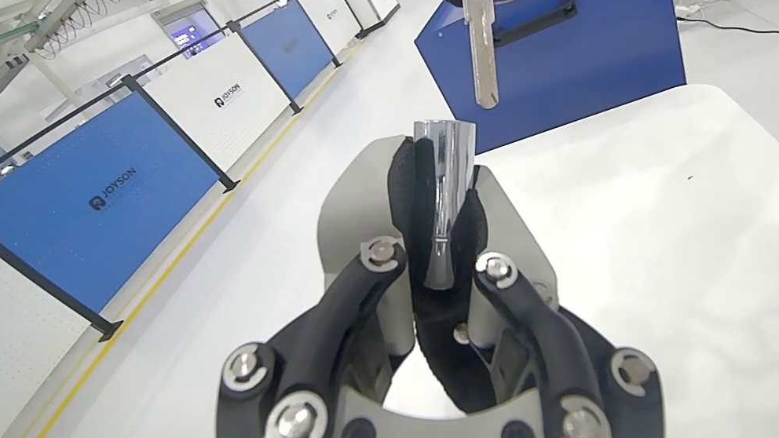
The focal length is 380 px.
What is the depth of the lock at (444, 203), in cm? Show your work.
Physical size ~ 4.9 cm
Endpoints: (444, 120), (444, 290)
Size in the image = 290 - 120 = 170 px
Distance from the camera = focal length * physical size / size in the image = 380 * 4.9 / 170 = 11.0 cm
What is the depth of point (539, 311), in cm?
7.9
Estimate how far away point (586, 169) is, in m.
0.53
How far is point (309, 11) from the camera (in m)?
5.25
